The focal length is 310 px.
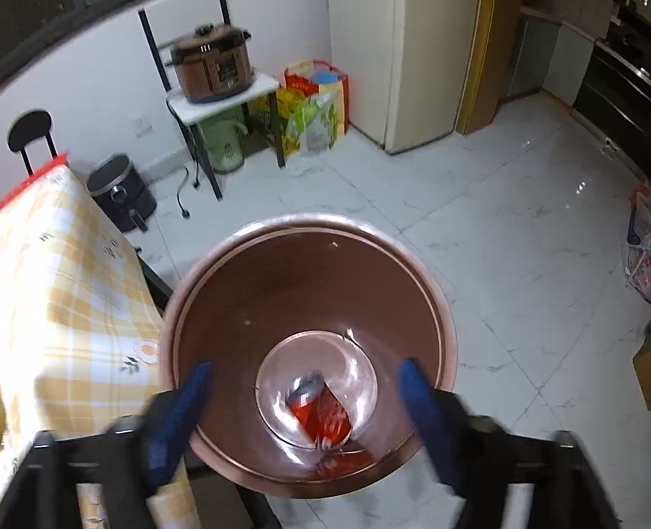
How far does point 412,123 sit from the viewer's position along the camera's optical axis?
1300 mm

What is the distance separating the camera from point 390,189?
129.9cm

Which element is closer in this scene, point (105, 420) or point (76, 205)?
point (105, 420)

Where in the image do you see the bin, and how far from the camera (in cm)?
[305, 292], 35.5 cm

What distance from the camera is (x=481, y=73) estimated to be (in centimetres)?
119.3

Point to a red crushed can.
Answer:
(317, 409)

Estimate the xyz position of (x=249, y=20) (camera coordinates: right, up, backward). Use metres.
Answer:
(-0.315, 1.108, -1.068)

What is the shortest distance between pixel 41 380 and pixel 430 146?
165.6cm

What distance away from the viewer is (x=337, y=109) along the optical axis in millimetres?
1360

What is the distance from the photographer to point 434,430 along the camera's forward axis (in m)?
0.083

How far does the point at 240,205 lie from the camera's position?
1.273m

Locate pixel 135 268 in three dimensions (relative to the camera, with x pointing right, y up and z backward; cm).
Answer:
(-29.9, -0.3, -43.2)

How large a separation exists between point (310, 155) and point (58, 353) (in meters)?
1.384

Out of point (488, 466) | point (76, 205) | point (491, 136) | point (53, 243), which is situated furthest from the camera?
point (491, 136)

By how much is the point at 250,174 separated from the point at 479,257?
1.045m

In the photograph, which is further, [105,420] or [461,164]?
[461,164]

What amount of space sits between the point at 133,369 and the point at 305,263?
20.8 cm

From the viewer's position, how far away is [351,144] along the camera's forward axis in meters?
1.465

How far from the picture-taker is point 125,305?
1.054ft
